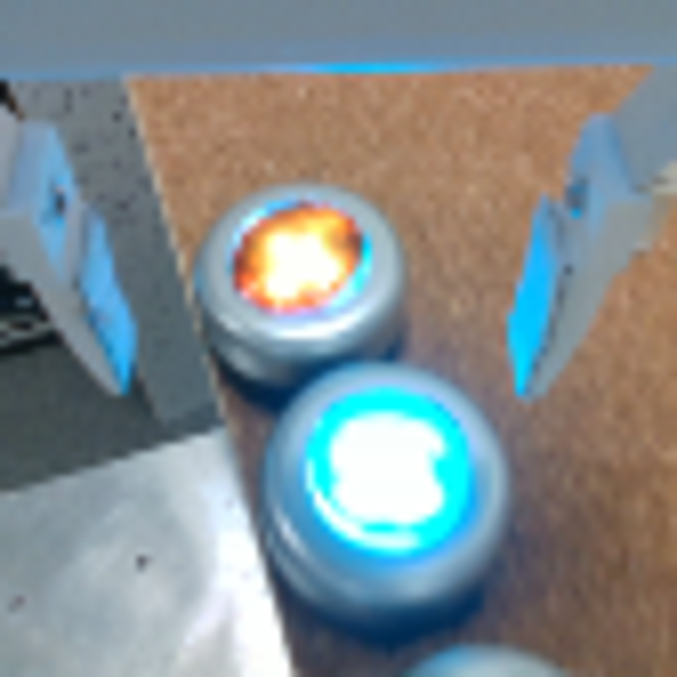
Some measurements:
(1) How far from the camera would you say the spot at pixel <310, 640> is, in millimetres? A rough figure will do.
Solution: 241
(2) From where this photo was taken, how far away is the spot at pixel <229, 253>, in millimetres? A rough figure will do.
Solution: 267
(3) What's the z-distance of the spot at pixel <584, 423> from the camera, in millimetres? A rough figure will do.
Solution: 276
